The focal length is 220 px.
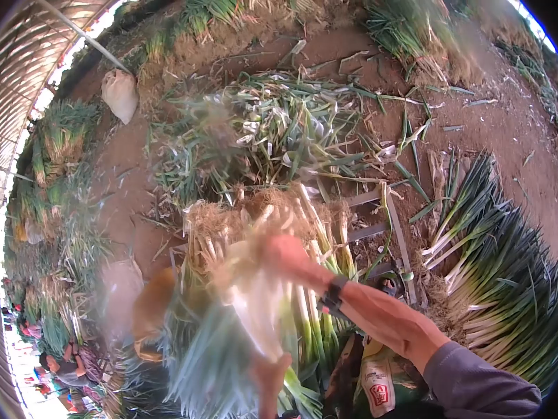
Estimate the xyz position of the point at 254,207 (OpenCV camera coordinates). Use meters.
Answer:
(-0.091, -0.007, 0.799)

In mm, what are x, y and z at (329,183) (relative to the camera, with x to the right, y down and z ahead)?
(281, -146, 1182)

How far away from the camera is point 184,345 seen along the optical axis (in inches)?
24.91

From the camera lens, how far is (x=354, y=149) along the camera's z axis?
47.35 inches

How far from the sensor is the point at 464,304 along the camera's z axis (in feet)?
2.232

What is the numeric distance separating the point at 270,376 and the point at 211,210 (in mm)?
641

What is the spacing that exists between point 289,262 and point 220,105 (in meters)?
1.218

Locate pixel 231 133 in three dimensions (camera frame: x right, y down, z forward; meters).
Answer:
(-0.275, -0.445, 1.180)

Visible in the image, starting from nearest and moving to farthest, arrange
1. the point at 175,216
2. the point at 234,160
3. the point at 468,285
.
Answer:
the point at 468,285 < the point at 234,160 < the point at 175,216

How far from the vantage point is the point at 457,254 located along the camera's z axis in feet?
2.845

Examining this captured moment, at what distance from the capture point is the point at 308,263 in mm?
379

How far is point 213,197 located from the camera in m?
1.313

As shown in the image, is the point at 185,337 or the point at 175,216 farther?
the point at 175,216

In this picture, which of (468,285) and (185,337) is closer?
(185,337)

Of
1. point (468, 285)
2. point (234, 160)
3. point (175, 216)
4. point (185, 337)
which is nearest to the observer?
point (185, 337)

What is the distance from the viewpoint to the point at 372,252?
1.075m

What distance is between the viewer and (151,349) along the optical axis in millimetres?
924

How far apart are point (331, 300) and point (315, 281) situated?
46 mm

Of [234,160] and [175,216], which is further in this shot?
[175,216]

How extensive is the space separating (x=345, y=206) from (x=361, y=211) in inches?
11.84

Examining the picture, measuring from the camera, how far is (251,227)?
0.687 m

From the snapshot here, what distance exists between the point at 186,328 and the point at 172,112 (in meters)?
1.818

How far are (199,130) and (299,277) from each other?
4.033 ft
